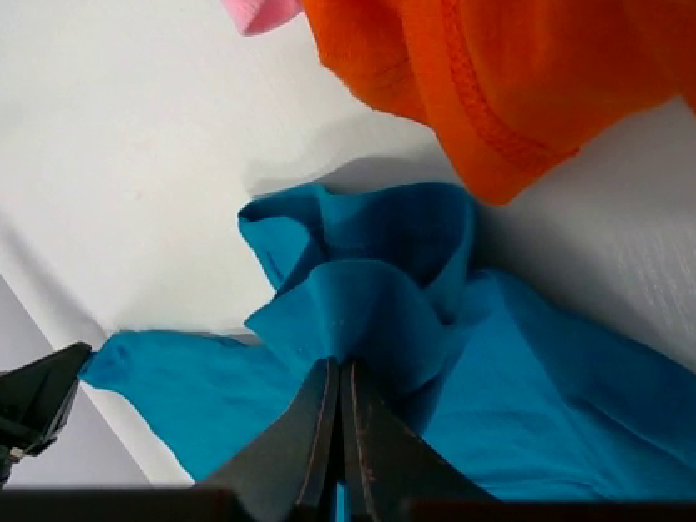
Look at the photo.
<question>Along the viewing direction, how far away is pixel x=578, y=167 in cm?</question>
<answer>14.7 centimetres.</answer>
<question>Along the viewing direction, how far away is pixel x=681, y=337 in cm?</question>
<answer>15.0 centimetres.</answer>
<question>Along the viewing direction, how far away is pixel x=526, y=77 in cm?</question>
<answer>10.1 centimetres.</answer>
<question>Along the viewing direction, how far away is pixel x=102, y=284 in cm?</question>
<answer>47.9 centimetres.</answer>
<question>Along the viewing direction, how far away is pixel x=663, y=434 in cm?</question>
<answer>14.8 centimetres.</answer>
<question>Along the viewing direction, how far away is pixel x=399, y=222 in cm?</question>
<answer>18.4 centimetres.</answer>
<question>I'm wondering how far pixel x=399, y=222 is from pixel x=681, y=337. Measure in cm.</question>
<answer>7.7 centimetres.</answer>
